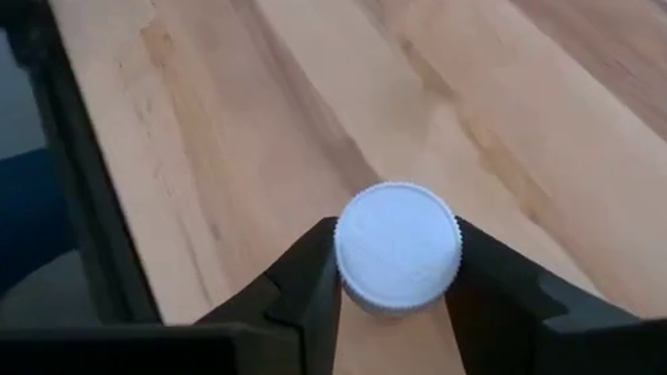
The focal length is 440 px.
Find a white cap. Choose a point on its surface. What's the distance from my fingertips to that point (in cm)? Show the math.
Where the fingertips would meet: pixel (395, 232), depth ≈ 10.9 cm
White cap: pixel (398, 247), depth ≈ 8.8 cm
Ahead = object depth − fingertip depth = 8.8 − 10.9 = -2.1 cm
Right of the fingertips ≈ -0.1 cm
Down from the fingertips ≈ -0.1 cm
Straight-line distance = √(ahead² + right² + down²) = √((-2.1)² + (-0.1)² + (-0.1)²) = 2.1 cm
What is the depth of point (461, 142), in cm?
16.5
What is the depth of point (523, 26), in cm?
17.9
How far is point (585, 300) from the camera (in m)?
0.064
